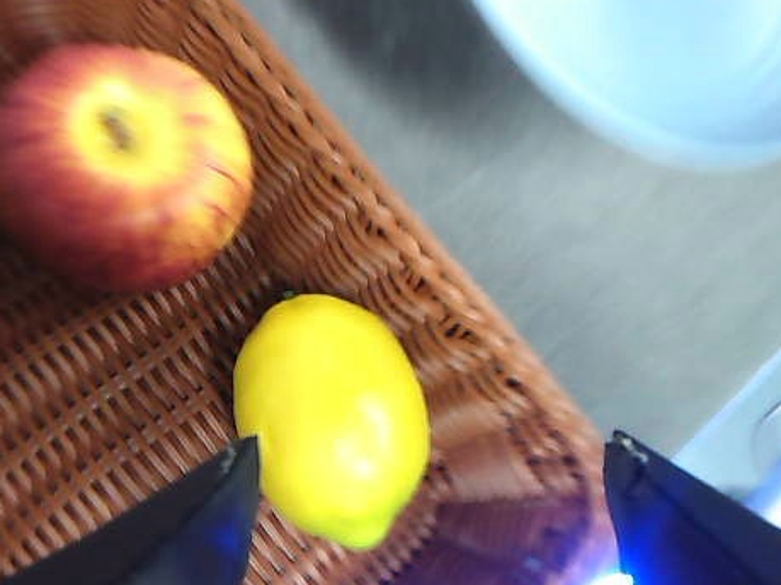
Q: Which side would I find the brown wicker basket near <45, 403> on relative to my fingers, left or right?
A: left
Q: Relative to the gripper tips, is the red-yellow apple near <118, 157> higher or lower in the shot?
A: higher
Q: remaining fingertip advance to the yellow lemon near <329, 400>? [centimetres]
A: 8.3
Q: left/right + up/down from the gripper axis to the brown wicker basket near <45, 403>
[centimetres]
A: left: 12.6, then down: 4.7
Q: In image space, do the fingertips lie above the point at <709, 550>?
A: yes
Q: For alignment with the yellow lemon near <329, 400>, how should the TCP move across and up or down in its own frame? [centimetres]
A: left: 3.0, then down: 3.2
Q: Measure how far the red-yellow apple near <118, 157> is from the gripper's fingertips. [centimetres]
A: 13.6
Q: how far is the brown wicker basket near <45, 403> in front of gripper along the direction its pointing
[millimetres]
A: 109
